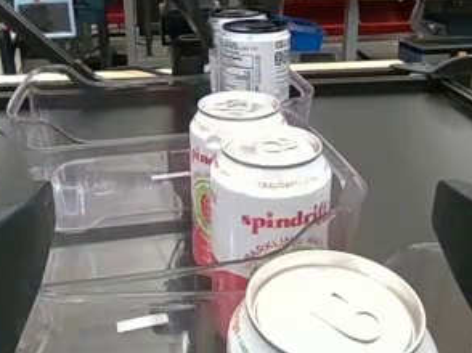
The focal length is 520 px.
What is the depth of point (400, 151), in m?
0.58
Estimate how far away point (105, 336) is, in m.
0.32
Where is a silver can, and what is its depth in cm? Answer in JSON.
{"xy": [328, 336], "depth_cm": 15.6}
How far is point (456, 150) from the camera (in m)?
0.58
